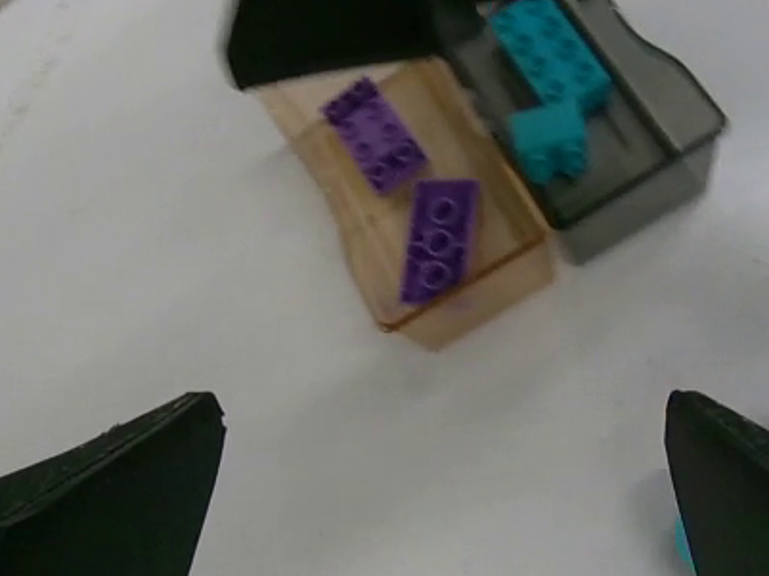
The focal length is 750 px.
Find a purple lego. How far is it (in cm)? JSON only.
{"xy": [387, 152], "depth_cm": 37.0}
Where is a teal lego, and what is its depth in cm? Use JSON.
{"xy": [551, 56], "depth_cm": 35.9}
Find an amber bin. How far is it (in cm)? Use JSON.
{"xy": [509, 263], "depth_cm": 29.9}
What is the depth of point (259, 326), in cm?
39.1
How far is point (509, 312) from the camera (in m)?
0.359
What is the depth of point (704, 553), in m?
0.128
